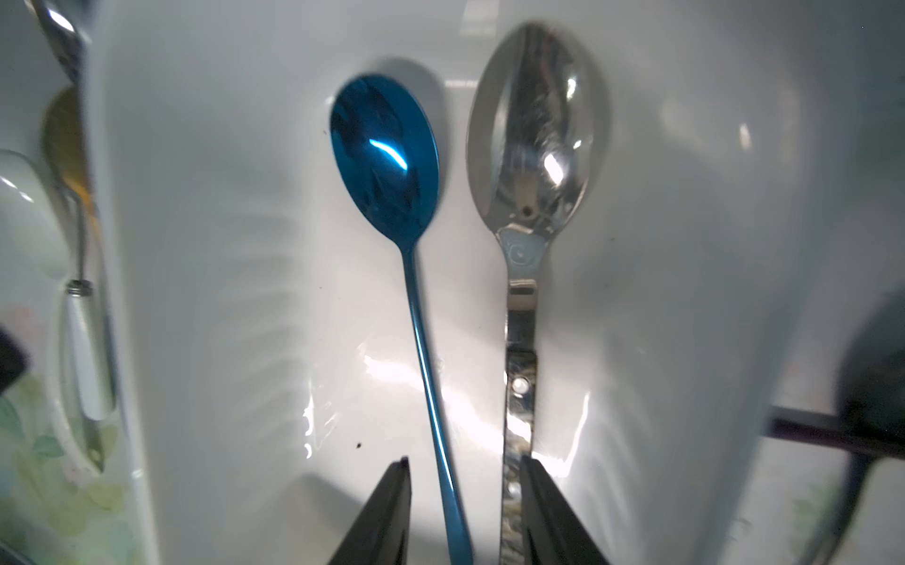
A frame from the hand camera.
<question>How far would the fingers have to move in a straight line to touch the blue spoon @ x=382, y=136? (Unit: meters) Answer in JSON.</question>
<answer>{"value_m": 0.109}</answer>
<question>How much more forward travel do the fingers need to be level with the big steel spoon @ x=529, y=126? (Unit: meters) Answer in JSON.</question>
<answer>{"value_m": 0.055}</answer>
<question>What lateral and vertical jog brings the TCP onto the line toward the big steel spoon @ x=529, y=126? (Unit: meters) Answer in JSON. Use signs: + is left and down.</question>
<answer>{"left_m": -0.024, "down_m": -0.086}</answer>
